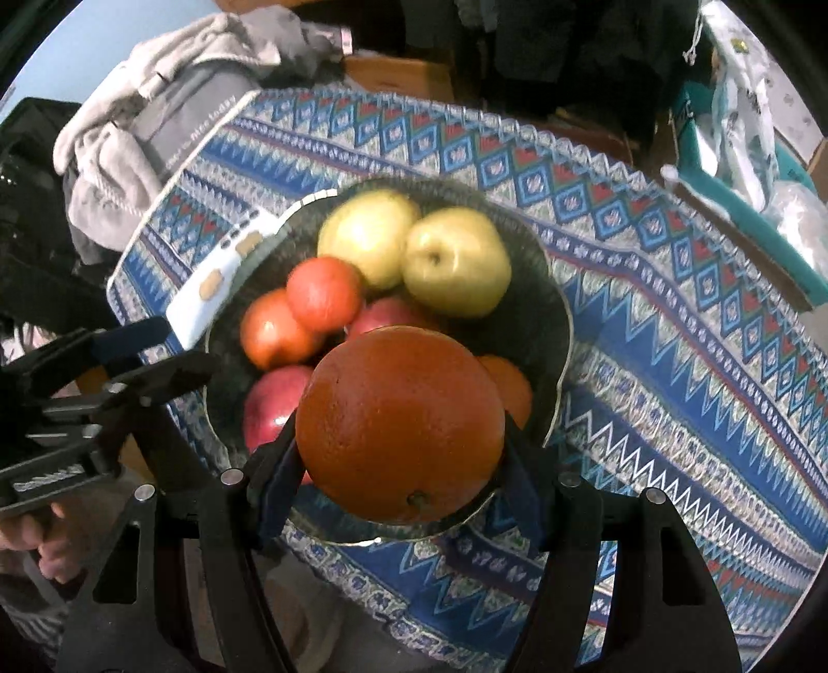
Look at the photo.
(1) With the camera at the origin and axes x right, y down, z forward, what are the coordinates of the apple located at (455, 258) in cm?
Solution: (2.6, -3.6, 14.6)
